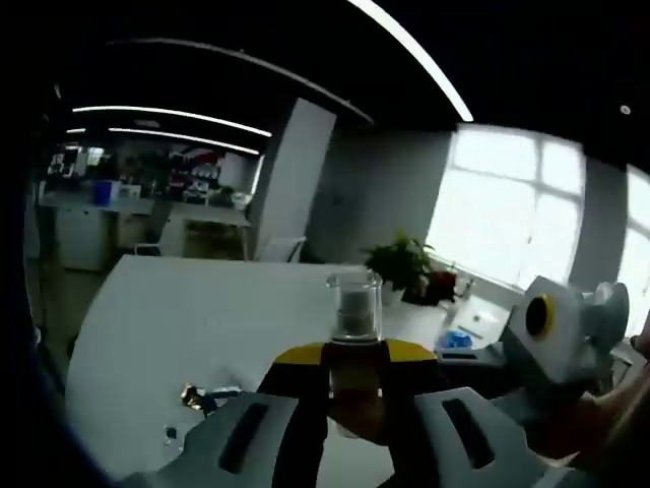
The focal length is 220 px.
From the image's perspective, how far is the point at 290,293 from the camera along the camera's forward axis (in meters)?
0.928

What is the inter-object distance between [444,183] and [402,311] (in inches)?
73.58

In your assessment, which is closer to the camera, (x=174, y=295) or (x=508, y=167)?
(x=174, y=295)

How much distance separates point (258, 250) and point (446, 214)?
2.405 metres

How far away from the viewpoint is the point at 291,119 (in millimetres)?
2336

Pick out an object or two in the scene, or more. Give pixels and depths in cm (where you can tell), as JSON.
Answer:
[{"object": "potted plant", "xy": [399, 260], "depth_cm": 104.5}, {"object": "white table", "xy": [192, 305], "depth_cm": 58.0}, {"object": "clear cap", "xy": [354, 307]}]

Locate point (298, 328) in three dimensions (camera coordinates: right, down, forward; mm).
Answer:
(-164, 263, 676)

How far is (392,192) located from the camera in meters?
2.733

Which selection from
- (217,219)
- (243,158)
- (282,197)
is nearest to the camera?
(217,219)

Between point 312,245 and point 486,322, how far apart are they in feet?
10.237

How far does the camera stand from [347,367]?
9.9cm

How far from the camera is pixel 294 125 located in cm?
239.1

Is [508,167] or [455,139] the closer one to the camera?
[508,167]

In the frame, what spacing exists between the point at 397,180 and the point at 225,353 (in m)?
2.721

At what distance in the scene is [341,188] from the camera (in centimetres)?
334.5

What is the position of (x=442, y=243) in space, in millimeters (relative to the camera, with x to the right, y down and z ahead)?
(1081, -77, 2275)

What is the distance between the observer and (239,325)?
1.915 feet

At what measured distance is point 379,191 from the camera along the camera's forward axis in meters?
2.868
